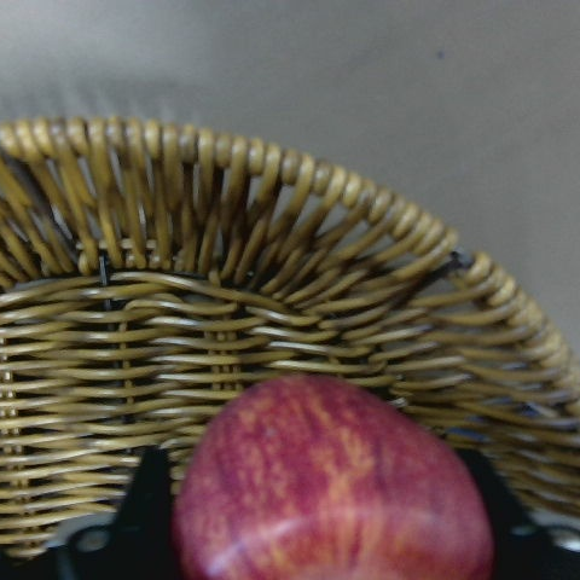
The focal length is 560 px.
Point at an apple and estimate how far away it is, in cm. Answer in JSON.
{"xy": [312, 482], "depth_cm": 9.4}
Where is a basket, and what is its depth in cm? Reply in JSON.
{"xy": [83, 283], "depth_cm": 13.9}
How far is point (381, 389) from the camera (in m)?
0.15
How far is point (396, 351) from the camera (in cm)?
14.3
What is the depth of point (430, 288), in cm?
12.9
